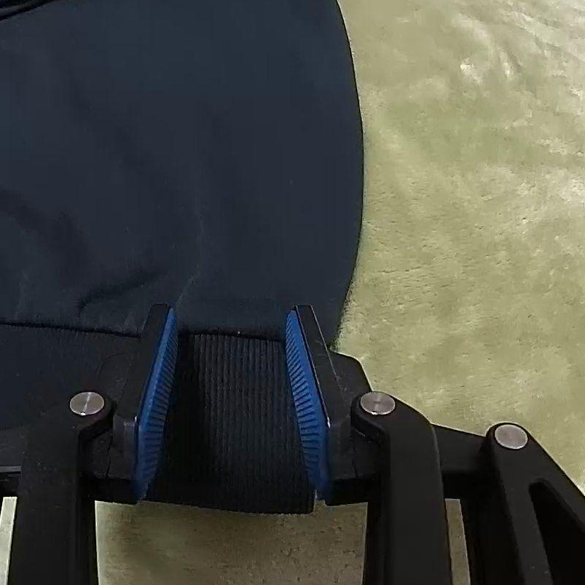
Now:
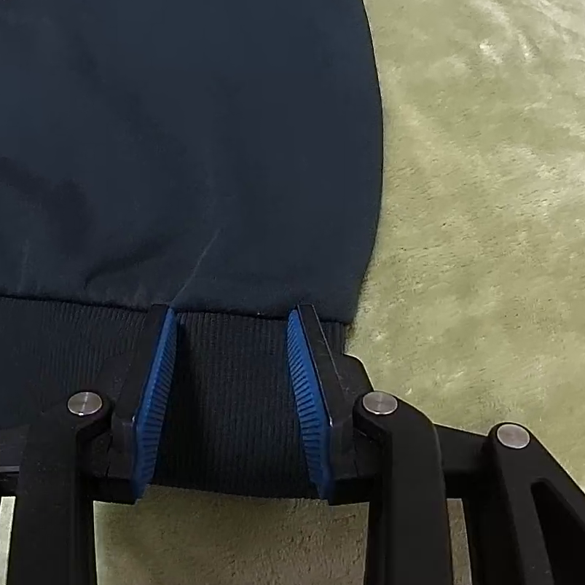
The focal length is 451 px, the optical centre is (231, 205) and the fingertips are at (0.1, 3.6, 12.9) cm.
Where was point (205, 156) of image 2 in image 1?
[192, 185]
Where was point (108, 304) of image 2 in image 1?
[100, 330]
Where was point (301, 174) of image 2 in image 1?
[285, 201]
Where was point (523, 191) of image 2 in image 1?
[503, 210]
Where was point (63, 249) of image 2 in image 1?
[59, 276]
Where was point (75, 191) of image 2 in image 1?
[69, 222]
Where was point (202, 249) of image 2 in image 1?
[191, 274]
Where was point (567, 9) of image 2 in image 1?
[549, 23]
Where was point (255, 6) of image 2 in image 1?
[239, 33]
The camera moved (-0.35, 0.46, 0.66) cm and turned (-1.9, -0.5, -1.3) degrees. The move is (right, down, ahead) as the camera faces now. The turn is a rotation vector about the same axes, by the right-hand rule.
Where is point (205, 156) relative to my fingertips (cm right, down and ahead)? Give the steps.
Same point in image 1: (192, 185)
Lens distortion: small
Corrected for the turn = (192, 185) rotated by (1.9, 0.5, 1.3) degrees = (197, 169)
Parallax in y = 169 - 156 = 13 px
Pixels from centre = 169 - 205 = -36 px
Depth = (focal length · move down - pixels from centre · move ahead) / parallax = (451 · 0.46 - (-36) · 0.66) / 13 = (207.46 - (-23.76)) / 13 = 231.22 / 13 = 17.8 cm
Right of the camera = (x - centre x) · depth / focal length = (205 - 231) · 17.8 / 451 = -1.0 cm
Down from the camera = (y - centre y) · depth / focal length = (156 - 205) · 17.8 / 451 = -1.9 cm
Offset = (right, down, depth) - fingertips = (-1.0, -1.9, 17.8) - (0.1, 3.6, 12.9) = (-1.1, -5.5, 4.9) cm
Between the fingers? no
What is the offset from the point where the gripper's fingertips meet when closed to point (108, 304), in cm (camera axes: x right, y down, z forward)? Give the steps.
Same point in image 1: (100, 330)
Lens distortion: small
Corrected for the turn = (100, 330) rotated by (1.9, 0.5, 1.3) degrees = (103, 311)
Parallax in y = 311 - 304 = 7 px, too small to triangulate
Estimated depth ≈ 14.2 cm
Right of the camera ≈ -4.1 cm
Down from the camera ≈ 3.3 cm
Offset = (right, down, depth) - fingertips = (-4.1, 3.3, 14.2) - (0.1, 3.6, 12.9) = (-4.2, -0.3, 1.3) cm
Between the fingers? maybe
